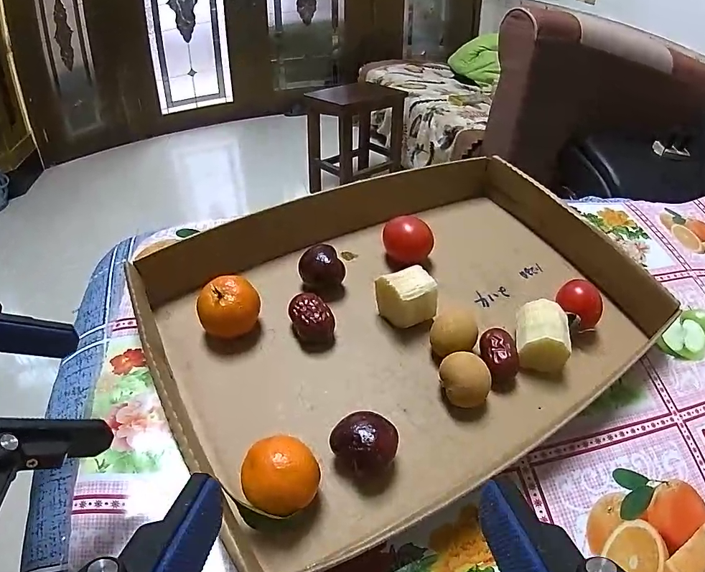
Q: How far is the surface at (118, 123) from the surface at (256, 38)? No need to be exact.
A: 1105 mm
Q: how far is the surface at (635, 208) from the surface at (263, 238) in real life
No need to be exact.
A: 372 mm
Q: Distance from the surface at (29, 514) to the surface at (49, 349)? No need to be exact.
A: 92 mm
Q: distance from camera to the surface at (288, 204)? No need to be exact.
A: 294 mm
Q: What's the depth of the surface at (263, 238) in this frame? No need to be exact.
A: 294 mm
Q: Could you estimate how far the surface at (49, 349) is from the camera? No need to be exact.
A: 175 mm
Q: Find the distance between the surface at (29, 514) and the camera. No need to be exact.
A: 163 mm
